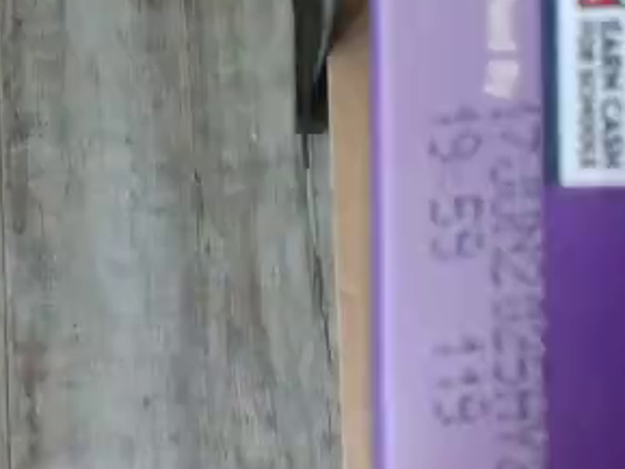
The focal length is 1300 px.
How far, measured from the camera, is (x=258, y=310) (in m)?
0.37

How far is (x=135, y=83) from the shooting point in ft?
1.22

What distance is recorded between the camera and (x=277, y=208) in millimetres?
372

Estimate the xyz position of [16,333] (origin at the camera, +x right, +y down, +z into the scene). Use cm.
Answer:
(-8.3, 2.8, 36.4)

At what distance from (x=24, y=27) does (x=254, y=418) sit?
0.425 ft

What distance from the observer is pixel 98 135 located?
1.216 ft

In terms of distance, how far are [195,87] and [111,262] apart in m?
0.06

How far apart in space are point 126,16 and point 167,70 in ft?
0.07

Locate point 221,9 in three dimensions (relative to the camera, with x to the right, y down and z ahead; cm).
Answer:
(-2.6, -6.5, 37.6)

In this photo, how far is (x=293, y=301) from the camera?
37.0cm

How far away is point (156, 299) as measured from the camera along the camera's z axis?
0.37 m

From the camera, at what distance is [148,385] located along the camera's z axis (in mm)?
365

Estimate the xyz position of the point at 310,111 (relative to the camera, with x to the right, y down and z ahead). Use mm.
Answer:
(-1, -33, 353)

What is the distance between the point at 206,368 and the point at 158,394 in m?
0.01

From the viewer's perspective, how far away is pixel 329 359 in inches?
14.52

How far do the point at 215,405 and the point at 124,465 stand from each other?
30 millimetres

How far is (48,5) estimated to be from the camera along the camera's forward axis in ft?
1.22
